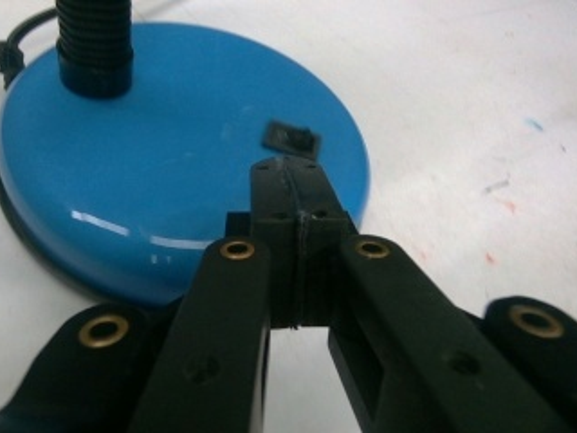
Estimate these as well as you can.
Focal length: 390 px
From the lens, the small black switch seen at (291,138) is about 14.9 centimetres away.
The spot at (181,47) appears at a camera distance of 16.6 centimetres.
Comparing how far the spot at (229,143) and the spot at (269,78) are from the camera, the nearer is the spot at (229,143).
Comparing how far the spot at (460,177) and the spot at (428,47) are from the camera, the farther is the spot at (428,47).
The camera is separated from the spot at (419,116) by 23.4 centimetres.
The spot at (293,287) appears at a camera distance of 8.6 centimetres.
